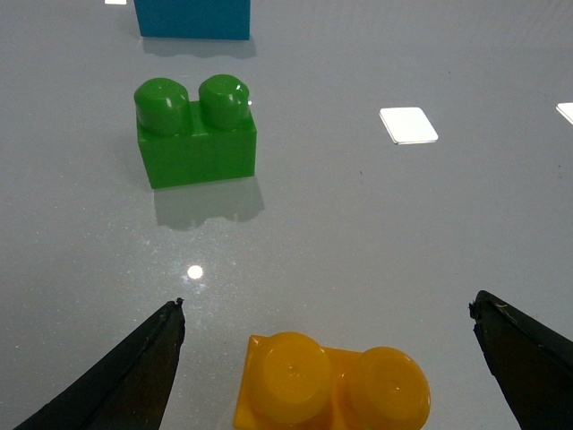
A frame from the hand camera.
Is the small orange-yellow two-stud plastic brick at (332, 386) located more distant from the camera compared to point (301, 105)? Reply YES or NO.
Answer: NO.
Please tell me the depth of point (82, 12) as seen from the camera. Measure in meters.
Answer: 0.32 m from the camera.
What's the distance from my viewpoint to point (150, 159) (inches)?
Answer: 8 in, roughly.
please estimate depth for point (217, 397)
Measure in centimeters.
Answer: Approximately 15 cm.
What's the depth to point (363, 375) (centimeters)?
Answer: Approximately 11 cm.
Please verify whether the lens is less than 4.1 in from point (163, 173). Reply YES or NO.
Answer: NO.
